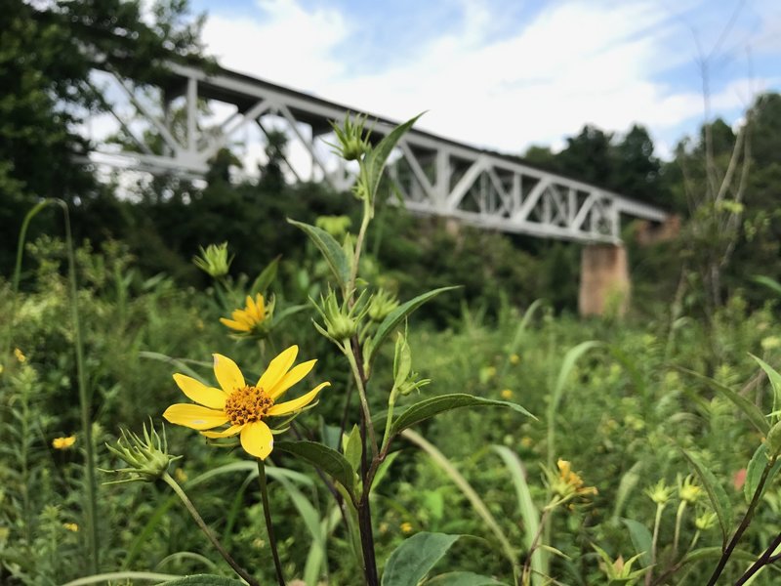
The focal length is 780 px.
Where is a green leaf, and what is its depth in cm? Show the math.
Pixel: (444, 406)
Endpoints: (393, 419), (525, 409)
Span in the image = sqrt((525 - 393)^2 + (419 - 409)^2) = 132 px
Real span ≈ 5.1 cm
Distance = focal length * real span / span in the image = 780 * 5.1 / 132 = 30.1 cm
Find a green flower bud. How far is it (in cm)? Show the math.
Pixel: (142, 455)
Endpoints: (102, 471), (181, 456)
Span in the image = sqrt((181 - 102)^2 + (471 - 456)^2) = 80 px
Real span ≈ 3.1 cm
Distance = focal length * real span / span in the image = 780 * 3.1 / 80 = 30.2 cm
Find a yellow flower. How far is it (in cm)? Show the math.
Pixel: (243, 400)
Endpoints: (163, 416), (329, 383)
Span in the image = sqrt((329 - 163)^2 + (416 - 383)^2) = 169 px
Real span ≈ 6.8 cm
Distance = focal length * real span / span in the image = 780 * 6.8 / 169 = 31.4 cm
